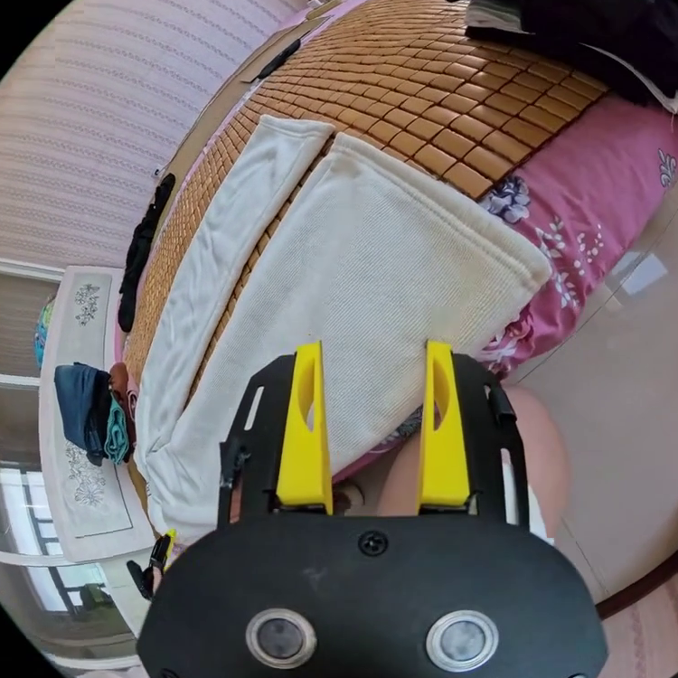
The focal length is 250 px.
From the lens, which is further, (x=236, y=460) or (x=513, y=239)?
(x=513, y=239)

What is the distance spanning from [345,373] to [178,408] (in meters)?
0.384

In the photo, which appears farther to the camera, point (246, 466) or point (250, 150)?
point (250, 150)

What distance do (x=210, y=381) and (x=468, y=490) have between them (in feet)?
0.991

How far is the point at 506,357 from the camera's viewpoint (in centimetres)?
15.2

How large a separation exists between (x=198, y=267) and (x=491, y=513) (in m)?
0.504

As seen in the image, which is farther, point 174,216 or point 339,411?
point 174,216

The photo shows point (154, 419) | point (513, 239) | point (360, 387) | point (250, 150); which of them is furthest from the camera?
point (154, 419)

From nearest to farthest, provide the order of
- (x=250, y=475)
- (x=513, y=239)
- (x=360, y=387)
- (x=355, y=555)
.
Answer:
(x=355, y=555) → (x=250, y=475) → (x=513, y=239) → (x=360, y=387)

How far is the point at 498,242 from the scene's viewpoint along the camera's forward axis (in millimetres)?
122

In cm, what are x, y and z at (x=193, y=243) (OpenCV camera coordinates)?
(-29.6, -18.8, 44.9)

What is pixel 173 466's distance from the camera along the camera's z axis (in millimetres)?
397

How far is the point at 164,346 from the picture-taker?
49.5 cm

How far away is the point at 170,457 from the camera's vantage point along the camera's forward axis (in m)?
0.403

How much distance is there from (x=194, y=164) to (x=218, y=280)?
67.6 centimetres

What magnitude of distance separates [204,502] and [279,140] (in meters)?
0.571

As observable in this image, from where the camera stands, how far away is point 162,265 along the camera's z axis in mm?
659

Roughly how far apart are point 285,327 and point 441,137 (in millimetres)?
216

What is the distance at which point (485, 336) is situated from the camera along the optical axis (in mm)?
133

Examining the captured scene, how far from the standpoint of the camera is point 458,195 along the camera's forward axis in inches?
5.50

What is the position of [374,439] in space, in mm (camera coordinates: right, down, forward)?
(25, 74, 176)

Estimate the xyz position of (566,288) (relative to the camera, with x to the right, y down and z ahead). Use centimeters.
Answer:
(15.2, -3.6, 12.5)

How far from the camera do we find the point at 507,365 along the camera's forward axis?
0.155m
